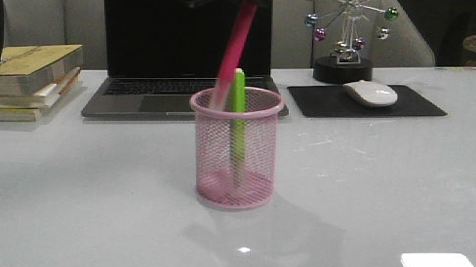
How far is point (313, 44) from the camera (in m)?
1.137
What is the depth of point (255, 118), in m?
0.419
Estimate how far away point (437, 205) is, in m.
0.472
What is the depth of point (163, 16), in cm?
86.1
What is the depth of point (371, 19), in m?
1.094
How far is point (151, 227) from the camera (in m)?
0.441
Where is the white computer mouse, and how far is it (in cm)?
(375, 94), 73.1 cm
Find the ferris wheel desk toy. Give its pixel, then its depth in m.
(335, 17), 1.120 m
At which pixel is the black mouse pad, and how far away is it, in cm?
(355, 98), 74.1 cm
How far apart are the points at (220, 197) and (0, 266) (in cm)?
20.1
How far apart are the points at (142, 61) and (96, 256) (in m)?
0.547
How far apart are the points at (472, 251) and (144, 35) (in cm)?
65.3
